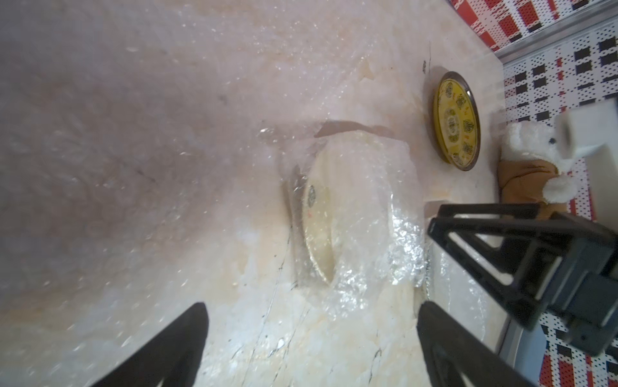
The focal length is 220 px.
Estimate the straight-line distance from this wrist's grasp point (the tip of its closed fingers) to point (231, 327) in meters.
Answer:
0.096

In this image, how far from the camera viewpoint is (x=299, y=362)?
0.610 ft

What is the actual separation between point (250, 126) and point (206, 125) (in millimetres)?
33

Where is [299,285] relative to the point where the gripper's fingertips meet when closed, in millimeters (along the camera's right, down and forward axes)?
(-11, 27, 96)

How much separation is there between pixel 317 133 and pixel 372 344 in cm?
21.9

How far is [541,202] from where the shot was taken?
0.394 meters

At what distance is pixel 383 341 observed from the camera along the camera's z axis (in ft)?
0.804

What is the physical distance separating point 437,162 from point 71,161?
39.6 centimetres

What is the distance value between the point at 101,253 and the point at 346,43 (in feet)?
0.903

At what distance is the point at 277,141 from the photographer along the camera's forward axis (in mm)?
189

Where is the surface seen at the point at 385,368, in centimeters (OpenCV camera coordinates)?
(8.4, 18.7, 24.4)

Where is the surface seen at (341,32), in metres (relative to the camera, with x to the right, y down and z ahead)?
(0.034, -0.165, 0.241)

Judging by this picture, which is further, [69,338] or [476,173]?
[476,173]

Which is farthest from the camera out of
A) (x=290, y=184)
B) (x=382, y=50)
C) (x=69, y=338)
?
(x=382, y=50)

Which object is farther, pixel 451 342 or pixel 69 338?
pixel 69 338

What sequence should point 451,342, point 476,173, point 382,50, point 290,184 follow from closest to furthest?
point 451,342, point 290,184, point 382,50, point 476,173

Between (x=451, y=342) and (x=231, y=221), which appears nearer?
(x=451, y=342)

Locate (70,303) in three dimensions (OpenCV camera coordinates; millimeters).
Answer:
(-130, 56, 116)

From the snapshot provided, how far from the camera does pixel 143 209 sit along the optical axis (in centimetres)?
13.5

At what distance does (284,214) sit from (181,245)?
7.8 cm

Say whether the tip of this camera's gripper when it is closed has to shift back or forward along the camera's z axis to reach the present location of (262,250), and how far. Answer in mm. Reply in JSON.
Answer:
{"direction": "forward", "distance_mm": 79}

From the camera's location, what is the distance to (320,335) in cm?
19.9

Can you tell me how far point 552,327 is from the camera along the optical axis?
48.0cm

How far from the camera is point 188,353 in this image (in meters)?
0.082

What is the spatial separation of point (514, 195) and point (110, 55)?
62.1 centimetres

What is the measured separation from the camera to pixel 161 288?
0.451 feet

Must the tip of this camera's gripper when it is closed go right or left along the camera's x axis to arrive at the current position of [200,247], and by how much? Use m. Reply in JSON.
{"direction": "left", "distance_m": 0.078}
